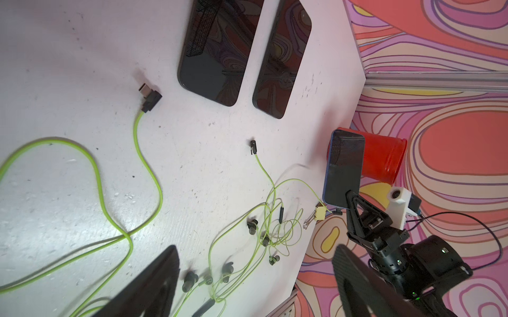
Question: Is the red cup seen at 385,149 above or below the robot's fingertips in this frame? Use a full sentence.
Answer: In the frame, the red cup seen at 385,149 is above the robot's fingertips.

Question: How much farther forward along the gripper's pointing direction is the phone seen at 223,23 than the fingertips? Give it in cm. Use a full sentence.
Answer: Depth-wise, along the approach, the phone seen at 223,23 lies in front of the fingers by 15.4 centimetres.

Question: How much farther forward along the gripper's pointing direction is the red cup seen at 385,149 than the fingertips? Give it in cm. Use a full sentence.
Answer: Depth-wise, along the approach, the red cup seen at 385,149 lies in front of the fingers by 30.2 centimetres.

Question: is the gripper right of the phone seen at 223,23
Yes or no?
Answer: yes

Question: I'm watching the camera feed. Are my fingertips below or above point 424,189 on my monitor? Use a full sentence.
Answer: In the image, the fingertips are below point 424,189.

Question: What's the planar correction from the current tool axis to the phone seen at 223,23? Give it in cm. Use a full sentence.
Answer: To line the gripper up with the phone seen at 223,23 in its own frame, it should move 3.2 centimetres left and 11.9 centimetres up.

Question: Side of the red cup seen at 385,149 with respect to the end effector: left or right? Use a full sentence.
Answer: To reach the red cup seen at 385,149, the hand has to go right.

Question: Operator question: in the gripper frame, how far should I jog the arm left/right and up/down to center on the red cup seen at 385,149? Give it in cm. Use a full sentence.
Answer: To center the red cup seen at 385,149 on the tool axis, the gripper moves 29.5 centimetres right and 8.0 centimetres down.

